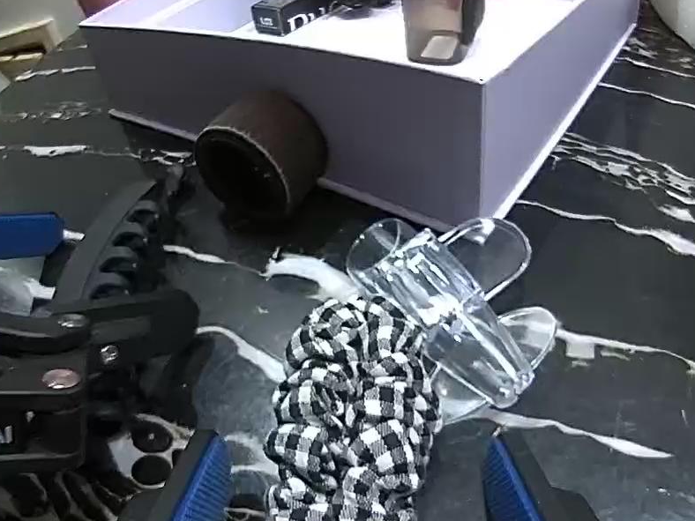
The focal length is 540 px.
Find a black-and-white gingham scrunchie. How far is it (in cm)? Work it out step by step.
Location: (356, 402)
Endpoints: (267, 493), (412, 507)
Span in the image = √((412 - 267)² + (507 - 493)²) = 146 px
Actual span ≈ 2.9 cm
Depth = focal length · actual span / span in the image = 540 · 2.9 / 146 = 10.7 cm
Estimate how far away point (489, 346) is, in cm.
13.5
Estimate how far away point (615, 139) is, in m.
0.200
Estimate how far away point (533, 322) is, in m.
0.150
